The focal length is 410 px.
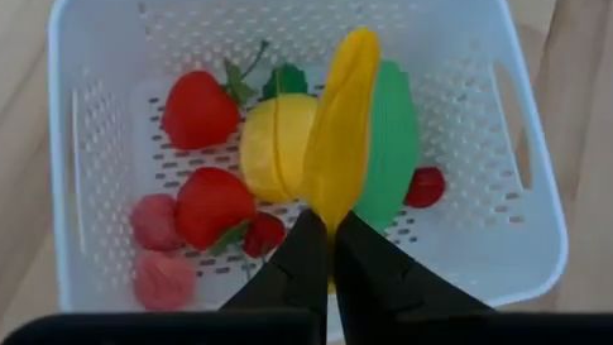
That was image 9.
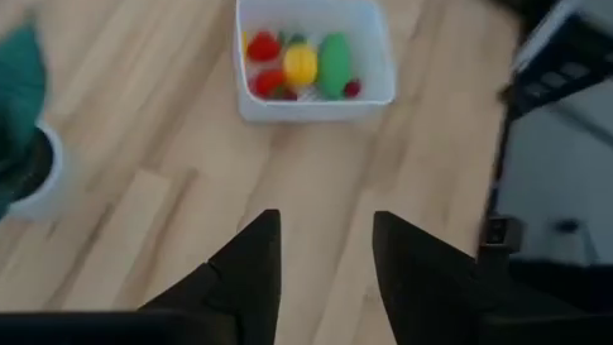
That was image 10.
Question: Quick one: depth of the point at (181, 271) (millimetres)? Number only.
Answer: 461

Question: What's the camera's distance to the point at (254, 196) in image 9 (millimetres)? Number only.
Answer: 219

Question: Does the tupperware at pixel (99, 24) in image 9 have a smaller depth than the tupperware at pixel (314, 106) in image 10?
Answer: Yes.

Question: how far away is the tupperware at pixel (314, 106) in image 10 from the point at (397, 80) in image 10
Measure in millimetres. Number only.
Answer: 193

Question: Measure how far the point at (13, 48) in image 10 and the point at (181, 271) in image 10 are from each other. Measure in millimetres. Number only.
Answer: 286

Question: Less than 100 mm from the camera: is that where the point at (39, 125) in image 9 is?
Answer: No.

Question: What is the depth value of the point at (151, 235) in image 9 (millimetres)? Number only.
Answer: 206

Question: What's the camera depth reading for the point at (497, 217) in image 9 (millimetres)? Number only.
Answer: 213

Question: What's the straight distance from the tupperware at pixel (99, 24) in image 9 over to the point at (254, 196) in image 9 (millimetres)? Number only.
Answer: 111

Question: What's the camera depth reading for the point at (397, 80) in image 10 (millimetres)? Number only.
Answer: 621

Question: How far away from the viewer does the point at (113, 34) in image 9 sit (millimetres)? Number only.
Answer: 189

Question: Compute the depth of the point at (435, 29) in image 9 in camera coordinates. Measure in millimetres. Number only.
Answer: 223

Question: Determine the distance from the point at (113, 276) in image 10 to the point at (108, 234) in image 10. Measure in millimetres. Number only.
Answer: 46

